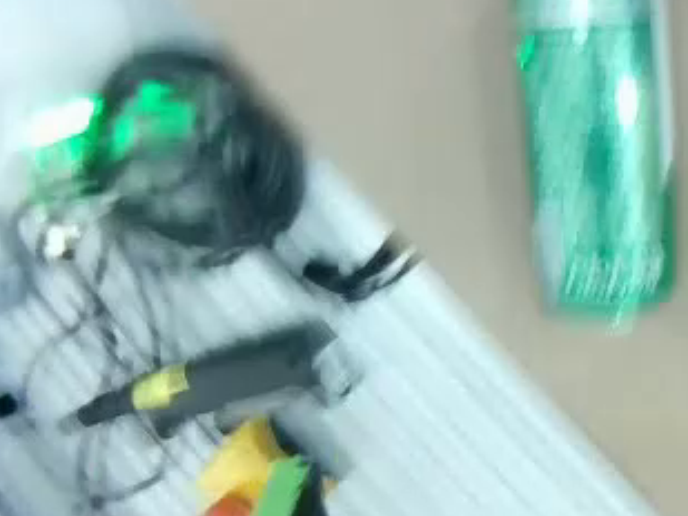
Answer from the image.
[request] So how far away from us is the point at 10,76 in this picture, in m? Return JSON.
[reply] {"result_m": 0.461}
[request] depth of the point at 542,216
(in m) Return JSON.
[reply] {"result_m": 0.269}
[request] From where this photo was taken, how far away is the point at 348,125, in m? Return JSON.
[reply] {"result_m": 0.336}
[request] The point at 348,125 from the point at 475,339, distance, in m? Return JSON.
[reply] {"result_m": 0.201}
